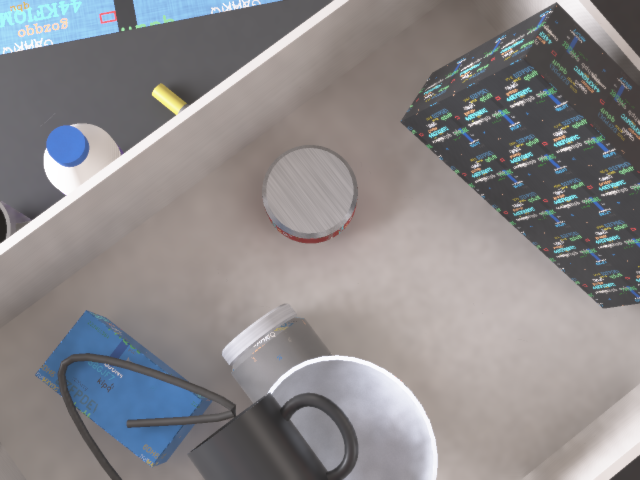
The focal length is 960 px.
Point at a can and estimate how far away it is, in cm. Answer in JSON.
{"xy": [310, 194], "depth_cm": 84.1}
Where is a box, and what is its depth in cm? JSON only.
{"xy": [122, 388], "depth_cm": 77.6}
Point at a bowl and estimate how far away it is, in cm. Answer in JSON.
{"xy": [372, 414], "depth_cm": 74.5}
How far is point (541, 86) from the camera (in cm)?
65.2
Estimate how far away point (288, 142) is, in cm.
88.5
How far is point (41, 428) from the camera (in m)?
0.844
